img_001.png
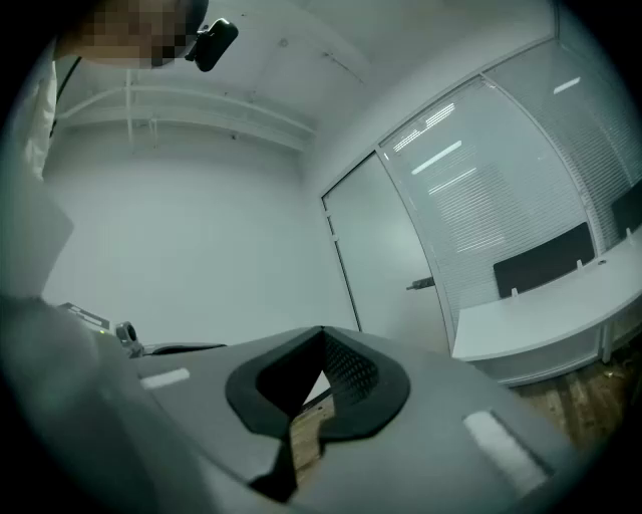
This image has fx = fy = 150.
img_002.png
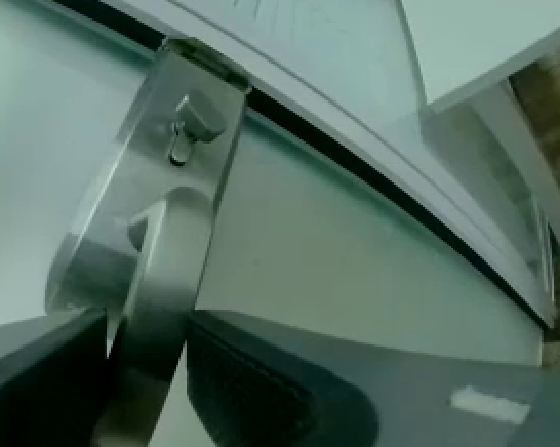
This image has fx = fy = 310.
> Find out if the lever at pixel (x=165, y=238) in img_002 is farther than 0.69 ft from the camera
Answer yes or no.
no
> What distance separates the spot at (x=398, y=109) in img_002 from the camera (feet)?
around 1.3 ft
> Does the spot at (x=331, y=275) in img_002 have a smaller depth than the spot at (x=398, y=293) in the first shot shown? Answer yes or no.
yes
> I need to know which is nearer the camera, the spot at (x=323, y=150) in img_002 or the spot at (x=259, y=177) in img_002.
the spot at (x=259, y=177) in img_002
